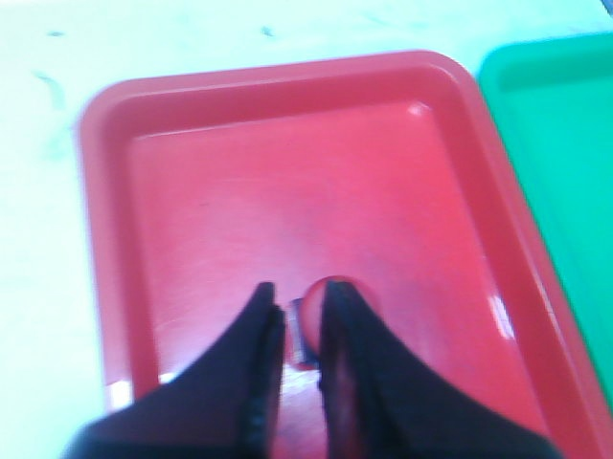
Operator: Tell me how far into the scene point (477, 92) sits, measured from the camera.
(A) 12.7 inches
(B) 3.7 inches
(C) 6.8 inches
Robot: (A) 12.7 inches
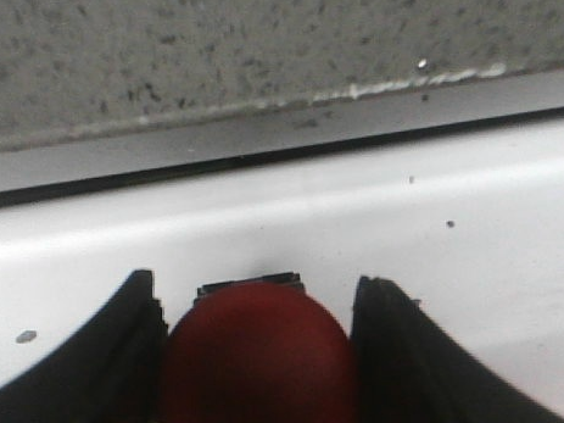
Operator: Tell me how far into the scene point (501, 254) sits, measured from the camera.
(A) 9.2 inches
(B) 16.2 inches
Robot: (A) 9.2 inches
